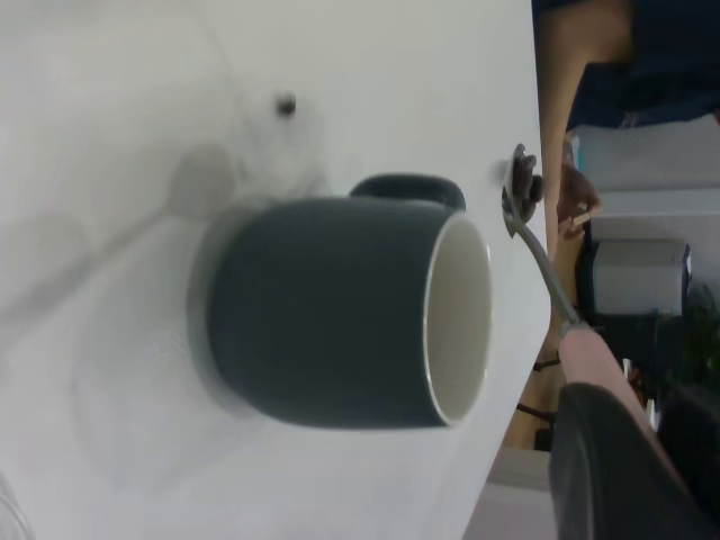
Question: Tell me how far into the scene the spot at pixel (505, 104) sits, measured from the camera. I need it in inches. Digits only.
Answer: 25.5

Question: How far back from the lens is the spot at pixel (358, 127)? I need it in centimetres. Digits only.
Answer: 37.7

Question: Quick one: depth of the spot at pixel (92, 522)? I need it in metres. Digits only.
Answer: 0.220

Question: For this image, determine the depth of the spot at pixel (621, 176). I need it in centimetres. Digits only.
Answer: 153.3

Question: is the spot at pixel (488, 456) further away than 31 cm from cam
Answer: yes

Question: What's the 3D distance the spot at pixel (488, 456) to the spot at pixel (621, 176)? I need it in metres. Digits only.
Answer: 1.078

